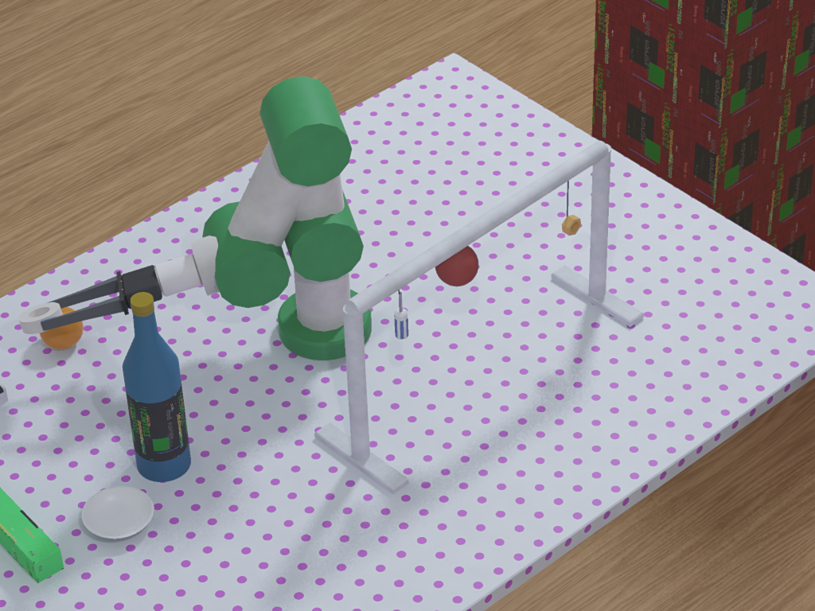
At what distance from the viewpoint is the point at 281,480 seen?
319.6 cm

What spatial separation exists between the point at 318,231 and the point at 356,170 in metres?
0.505

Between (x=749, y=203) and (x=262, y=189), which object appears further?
(x=749, y=203)

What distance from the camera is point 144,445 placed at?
316.0cm

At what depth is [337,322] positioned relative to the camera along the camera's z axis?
11.063ft

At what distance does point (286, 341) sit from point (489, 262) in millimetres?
359

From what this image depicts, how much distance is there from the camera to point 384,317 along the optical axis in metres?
3.449

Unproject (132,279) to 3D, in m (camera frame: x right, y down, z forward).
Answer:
(-0.390, -0.037, 3.286)

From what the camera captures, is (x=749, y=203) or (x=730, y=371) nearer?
(x=730, y=371)

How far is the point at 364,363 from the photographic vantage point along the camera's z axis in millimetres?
3094

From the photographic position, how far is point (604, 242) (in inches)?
133.18

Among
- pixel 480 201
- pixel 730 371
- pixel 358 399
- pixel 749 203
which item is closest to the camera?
pixel 358 399

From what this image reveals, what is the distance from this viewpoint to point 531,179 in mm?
3691

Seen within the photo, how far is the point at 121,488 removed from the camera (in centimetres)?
316.8

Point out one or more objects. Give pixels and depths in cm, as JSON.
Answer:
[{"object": "nut", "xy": [571, 225], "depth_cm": 329.5}, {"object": "bowl", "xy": [118, 511], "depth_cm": 315.4}]

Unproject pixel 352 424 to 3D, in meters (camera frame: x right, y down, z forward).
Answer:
(-0.076, 0.163, 3.163)

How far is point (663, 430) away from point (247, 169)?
877 mm

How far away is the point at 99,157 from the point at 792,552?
1900mm
